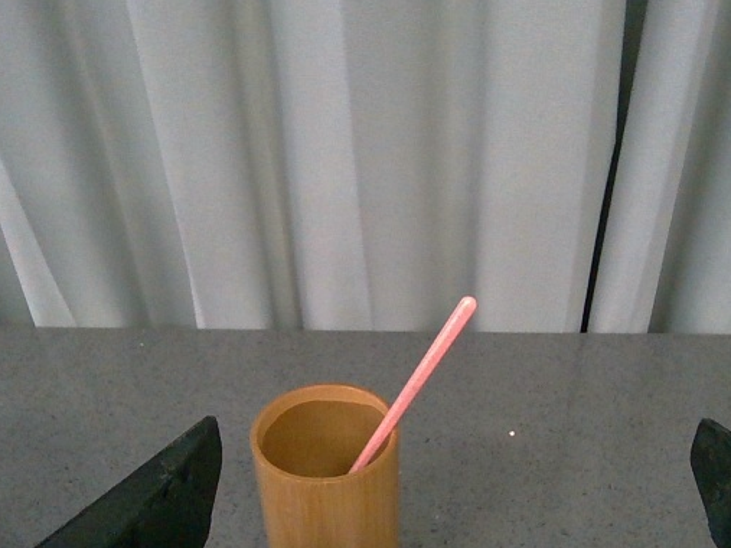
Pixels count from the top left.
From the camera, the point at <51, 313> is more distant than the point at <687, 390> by 143 mm.
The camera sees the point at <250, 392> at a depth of 553 mm.
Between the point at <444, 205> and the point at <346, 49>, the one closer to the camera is the point at <346, 49>.
